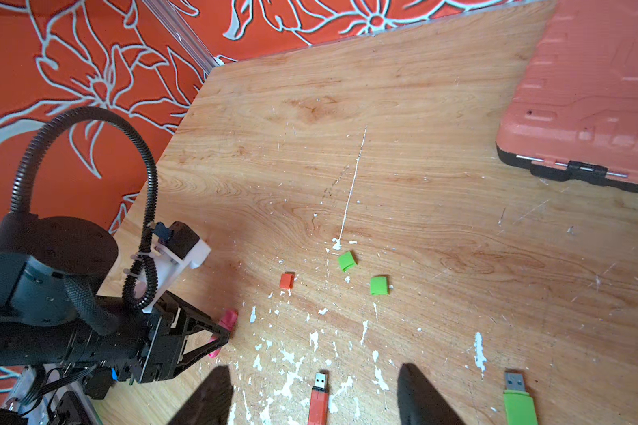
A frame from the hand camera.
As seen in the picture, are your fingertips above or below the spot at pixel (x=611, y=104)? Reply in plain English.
In the picture, the fingertips are below the spot at pixel (x=611, y=104).
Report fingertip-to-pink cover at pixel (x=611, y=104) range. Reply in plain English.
It's 0.294 metres.
